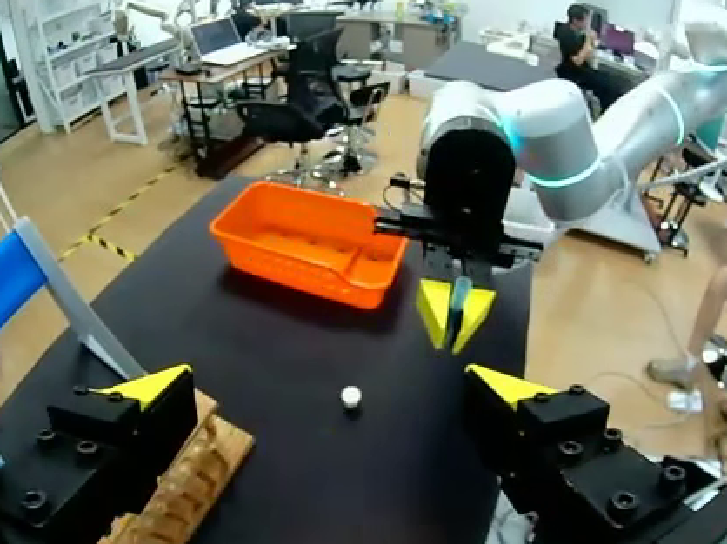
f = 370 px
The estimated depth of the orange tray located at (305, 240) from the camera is 67 centimeters.
